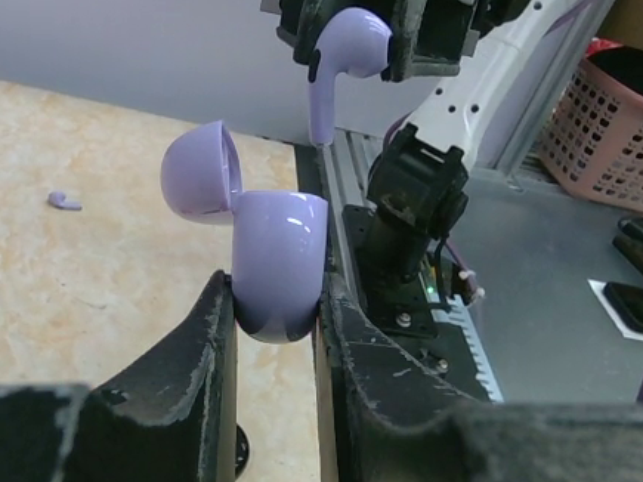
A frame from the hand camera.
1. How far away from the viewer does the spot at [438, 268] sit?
Approximately 22.8 inches
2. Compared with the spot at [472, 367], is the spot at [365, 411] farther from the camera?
No
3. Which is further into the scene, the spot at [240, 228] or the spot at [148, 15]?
The spot at [148, 15]
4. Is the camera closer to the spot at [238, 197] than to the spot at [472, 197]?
Yes
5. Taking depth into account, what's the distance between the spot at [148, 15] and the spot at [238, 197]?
Approximately 27.7 inches
